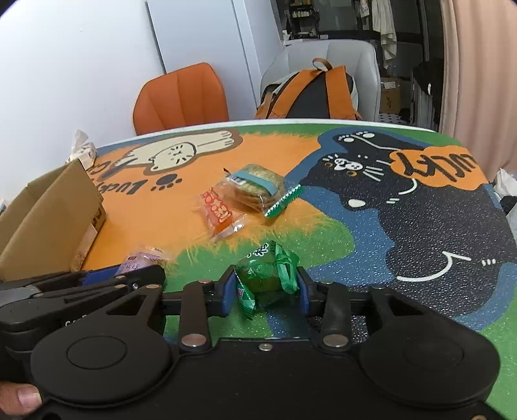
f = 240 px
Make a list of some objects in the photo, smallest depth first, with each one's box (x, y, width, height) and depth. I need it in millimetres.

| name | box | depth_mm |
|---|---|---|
| purple snack packet | [115, 247, 55, 28] | 189 |
| red orange snack packet | [200, 188, 46, 51] | 221 |
| white plastic bag | [67, 130, 30, 40] | 521 |
| white chair | [261, 39, 120, 82] | 612 |
| orange black backpack | [255, 58, 107, 62] | 641 |
| orange chair | [133, 63, 96, 72] | 999 |
| cardboard box | [380, 78, 21, 36] | 2222 |

